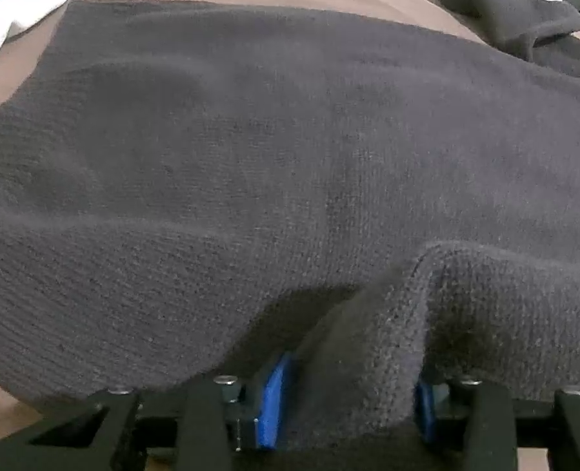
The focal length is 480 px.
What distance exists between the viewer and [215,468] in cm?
7.0

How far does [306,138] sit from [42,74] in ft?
0.650

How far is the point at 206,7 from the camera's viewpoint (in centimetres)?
36.5

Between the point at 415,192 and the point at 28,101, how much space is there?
24.8 cm

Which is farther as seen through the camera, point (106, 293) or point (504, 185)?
point (504, 185)

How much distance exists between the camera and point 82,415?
88 mm

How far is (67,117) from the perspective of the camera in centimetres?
26.5

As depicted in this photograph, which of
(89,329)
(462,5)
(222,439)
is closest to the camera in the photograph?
(222,439)

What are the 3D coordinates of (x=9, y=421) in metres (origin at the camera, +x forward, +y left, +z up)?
(0.147, 0.106, -0.066)

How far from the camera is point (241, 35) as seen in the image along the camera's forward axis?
1.104 feet

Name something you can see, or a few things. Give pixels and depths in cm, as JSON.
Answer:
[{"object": "dark grey sweater", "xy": [270, 138], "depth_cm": 26.1}]

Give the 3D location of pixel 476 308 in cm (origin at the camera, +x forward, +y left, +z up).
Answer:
(13.6, -5.6, -2.2)

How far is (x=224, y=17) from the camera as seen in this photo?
0.347m

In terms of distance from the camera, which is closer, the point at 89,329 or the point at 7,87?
the point at 89,329

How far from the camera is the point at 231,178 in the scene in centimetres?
23.7

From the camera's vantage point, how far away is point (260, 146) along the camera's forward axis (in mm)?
256

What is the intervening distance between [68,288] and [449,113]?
9.46 inches

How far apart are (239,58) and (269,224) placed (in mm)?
157
